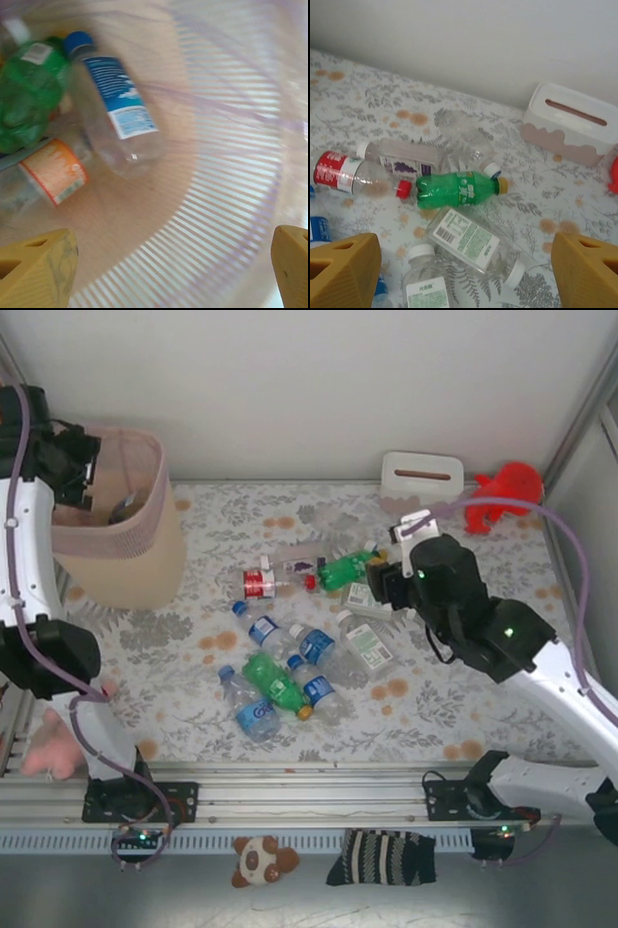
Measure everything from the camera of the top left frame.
tcp to the blue-label bottle seen at (x=114, y=107) along the approach axis, how far
(Unit: cm) -> 17.1 cm
In this picture, how far from the camera is the orange-label bottle seen at (x=49, y=172) in cm? -> 26.2 cm
Is the green bottle seen at (x=13, y=99) less than 40 cm from where the fingers end? -> yes
Q: lateral offset of the blue-label bottle seen at (x=114, y=107) from the end effector's fingertips. (Unit: cm) -> left 5.2 cm
